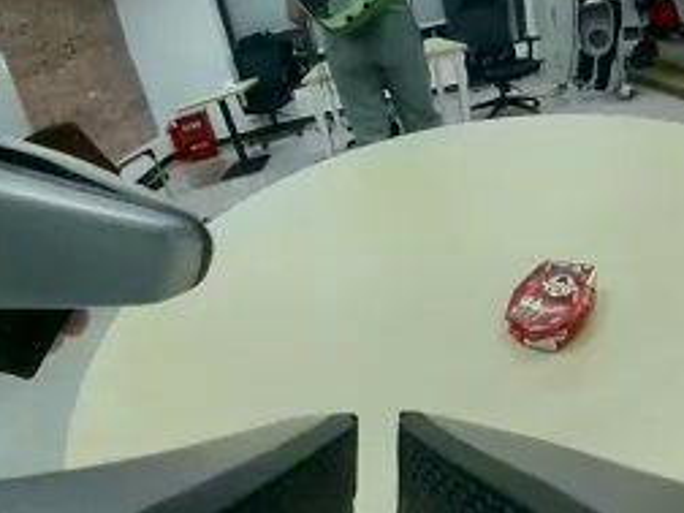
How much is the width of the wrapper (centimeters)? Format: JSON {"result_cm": 7.2}
